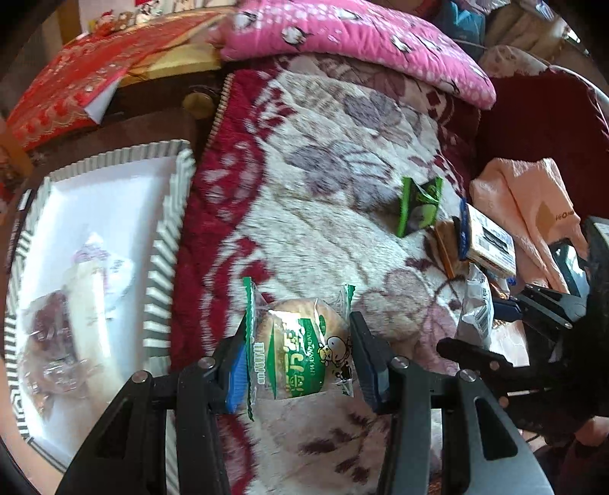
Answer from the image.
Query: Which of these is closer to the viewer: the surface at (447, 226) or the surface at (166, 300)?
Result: the surface at (166, 300)
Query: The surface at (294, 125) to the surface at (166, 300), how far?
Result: 255 millimeters
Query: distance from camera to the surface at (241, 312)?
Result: 182 millimeters
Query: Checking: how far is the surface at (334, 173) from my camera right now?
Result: 236 millimeters
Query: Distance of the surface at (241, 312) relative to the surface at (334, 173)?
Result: 166 millimeters
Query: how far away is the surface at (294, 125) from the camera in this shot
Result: 272 millimeters
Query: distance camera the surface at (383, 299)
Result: 200 millimeters
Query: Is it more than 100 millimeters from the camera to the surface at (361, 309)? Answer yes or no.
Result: yes
